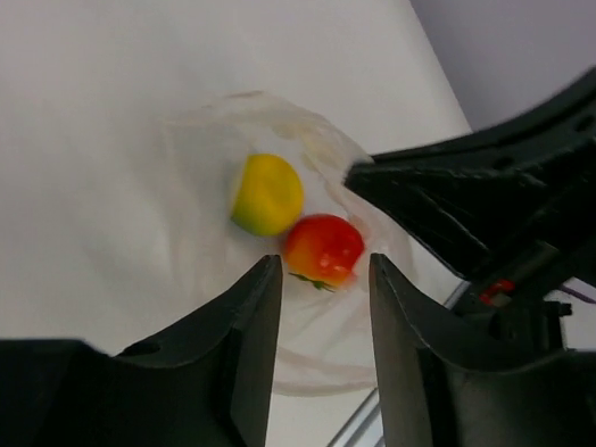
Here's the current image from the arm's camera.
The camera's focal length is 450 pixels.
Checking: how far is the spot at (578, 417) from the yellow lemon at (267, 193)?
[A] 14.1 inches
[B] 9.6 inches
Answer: A
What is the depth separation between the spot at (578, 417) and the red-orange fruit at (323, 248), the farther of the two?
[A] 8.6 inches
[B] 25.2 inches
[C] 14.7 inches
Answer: C
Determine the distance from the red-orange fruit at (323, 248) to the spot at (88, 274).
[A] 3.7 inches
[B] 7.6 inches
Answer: B
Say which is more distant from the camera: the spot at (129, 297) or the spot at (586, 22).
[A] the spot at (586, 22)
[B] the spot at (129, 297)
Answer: A
